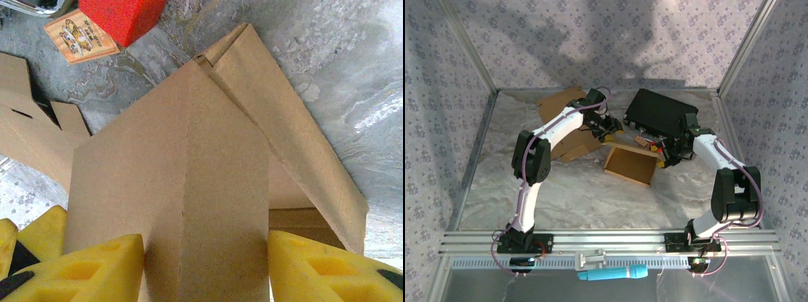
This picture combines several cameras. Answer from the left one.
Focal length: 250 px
Q1. Could you estimate how far the tent-shaped folded wall at pixel 214,163 is from the camera? A rough figure will do.
A1. roughly 9 cm

Q2. Find the depth of point 346,177. A rough figure will do.
A2. roughly 15 cm

Q3. Need depth of point 75,14 from the camera. A rough figure will do.
A3. roughly 14 cm

Q4. Determine whether point 332,197 is positioned at a distance of less than 8.4 cm from the camera. Write 1 for yes and 0 for no.
A4. 0

Q5. Pick the farther one: point 31,234 or point 157,163.
A5. point 31,234

Q6. Point 351,114 — depth? A rough figure will do.
A6. roughly 13 cm

Q7. Please verify whether the lens is less than 40 cm from point 63,240. Write 1 for yes and 0 for no.
A7. 1

Q8. How far do you reckon the tent-shaped folded wall at pixel 214,163 is from point 332,197? A rough figure will do.
A8. roughly 8 cm

